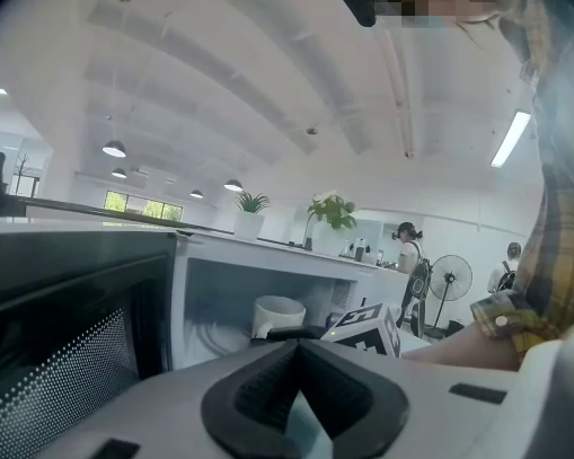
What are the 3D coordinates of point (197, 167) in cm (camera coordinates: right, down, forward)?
(-295.2, -211.5, 528.1)

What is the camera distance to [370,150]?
3626mm

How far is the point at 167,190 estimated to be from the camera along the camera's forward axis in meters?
5.189

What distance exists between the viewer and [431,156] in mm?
2792

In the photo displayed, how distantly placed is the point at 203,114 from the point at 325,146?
294.5 cm

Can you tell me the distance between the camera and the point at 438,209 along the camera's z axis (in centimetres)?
271.7

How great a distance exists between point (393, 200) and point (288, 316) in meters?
3.868

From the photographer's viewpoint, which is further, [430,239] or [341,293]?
[430,239]

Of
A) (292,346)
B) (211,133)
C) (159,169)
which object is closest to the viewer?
(292,346)

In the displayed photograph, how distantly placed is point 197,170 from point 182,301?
20.973 feet

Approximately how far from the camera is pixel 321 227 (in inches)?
14.04

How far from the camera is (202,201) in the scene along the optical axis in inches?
224.65

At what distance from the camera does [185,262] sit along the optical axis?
0.188m

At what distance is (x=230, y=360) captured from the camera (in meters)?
0.071

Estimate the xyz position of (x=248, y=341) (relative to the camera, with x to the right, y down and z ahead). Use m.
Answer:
(-0.081, 0.224, 0.296)

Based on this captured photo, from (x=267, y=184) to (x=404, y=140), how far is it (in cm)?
385.1

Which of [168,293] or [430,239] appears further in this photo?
[430,239]

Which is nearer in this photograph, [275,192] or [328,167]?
[328,167]

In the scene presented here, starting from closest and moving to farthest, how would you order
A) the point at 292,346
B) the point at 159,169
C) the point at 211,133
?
the point at 292,346 → the point at 211,133 → the point at 159,169

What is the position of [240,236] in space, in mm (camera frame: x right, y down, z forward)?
(-84, 11, 303)

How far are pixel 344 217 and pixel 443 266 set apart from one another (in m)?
3.509

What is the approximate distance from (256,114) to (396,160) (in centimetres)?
318.1

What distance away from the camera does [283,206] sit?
493.8 centimetres
